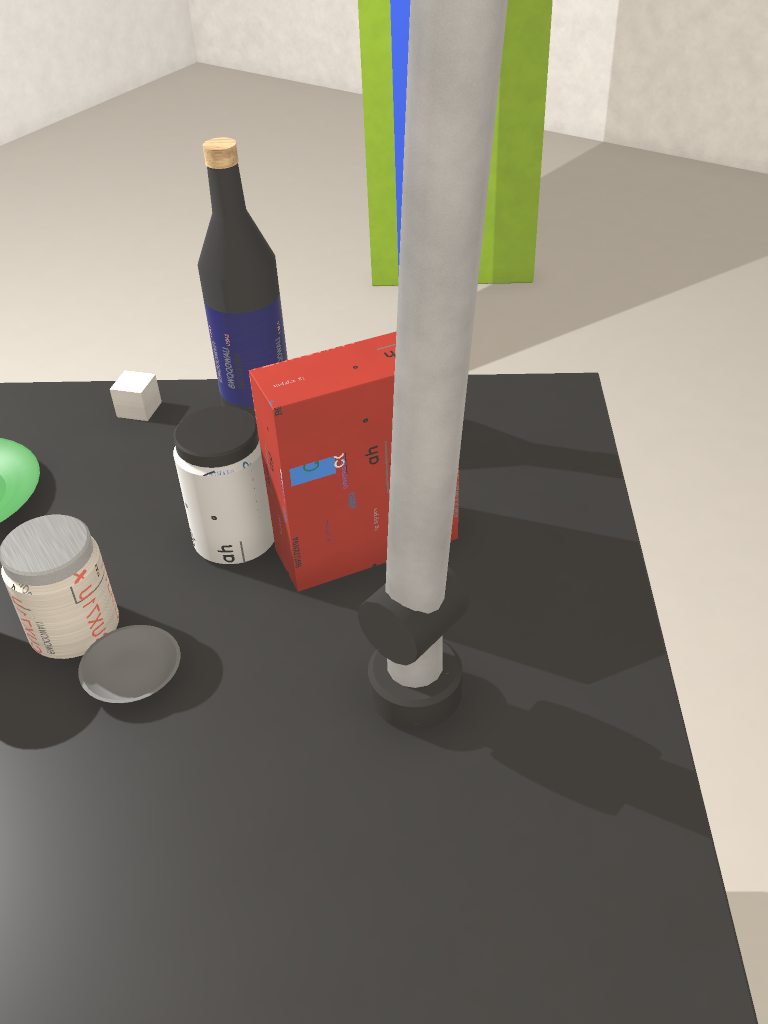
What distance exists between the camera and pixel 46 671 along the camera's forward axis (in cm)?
82.8

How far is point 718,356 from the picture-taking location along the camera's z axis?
2.726m

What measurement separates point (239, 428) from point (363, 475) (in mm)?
117

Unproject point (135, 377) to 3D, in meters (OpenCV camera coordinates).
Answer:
(-0.273, -0.148, 1.091)

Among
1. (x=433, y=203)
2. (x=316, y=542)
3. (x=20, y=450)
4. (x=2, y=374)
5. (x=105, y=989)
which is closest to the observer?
(x=433, y=203)

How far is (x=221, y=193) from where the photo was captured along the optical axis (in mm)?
908

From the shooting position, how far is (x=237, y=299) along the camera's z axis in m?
0.954

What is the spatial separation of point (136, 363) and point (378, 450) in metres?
2.138

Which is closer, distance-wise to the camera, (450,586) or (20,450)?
(450,586)

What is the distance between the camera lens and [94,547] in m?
0.814

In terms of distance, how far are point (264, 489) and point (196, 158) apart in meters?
3.399

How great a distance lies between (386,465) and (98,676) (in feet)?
0.967

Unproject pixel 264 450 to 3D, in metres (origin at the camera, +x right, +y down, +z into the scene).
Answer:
(-0.101, -0.052, 0.835)

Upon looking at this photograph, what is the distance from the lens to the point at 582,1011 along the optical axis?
608 mm

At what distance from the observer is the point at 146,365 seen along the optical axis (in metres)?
2.801

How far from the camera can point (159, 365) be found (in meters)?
2.798

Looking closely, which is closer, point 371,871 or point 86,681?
point 371,871
